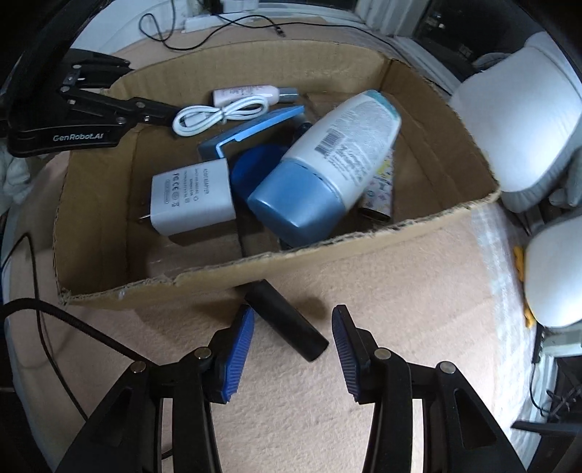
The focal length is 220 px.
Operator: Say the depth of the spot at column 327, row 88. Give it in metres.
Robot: 0.174 metres
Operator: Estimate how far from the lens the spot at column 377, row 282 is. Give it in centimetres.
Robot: 13.9 centimetres
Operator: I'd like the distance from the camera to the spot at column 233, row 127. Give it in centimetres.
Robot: 15.0 centimetres
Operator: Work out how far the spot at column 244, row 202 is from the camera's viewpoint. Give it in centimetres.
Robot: 12.8 centimetres
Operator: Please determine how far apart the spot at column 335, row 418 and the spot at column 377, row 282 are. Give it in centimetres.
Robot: 9.4 centimetres
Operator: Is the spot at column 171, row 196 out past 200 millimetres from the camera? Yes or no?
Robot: no
